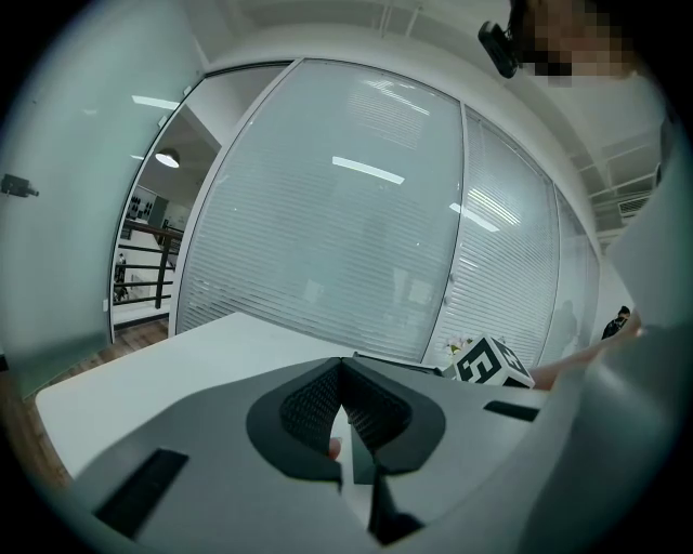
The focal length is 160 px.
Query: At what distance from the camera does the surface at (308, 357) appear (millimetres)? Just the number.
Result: 429
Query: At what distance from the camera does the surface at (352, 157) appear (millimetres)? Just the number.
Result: 610
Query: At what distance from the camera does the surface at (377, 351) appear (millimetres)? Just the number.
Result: 616
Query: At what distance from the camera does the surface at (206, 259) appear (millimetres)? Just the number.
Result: 573
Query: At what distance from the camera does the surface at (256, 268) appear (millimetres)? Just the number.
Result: 589
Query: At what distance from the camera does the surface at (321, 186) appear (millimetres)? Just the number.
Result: 603
